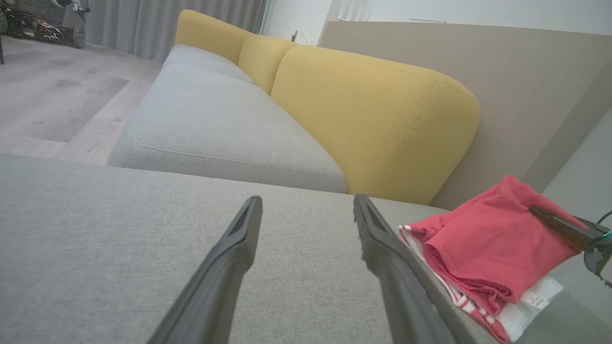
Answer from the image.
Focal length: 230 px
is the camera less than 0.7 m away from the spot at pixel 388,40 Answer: nope
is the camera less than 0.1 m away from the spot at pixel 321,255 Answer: nope
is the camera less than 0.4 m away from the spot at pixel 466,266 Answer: yep
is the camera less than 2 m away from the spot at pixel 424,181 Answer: yep
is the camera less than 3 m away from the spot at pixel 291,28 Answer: yep
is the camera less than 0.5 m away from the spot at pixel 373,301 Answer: yep
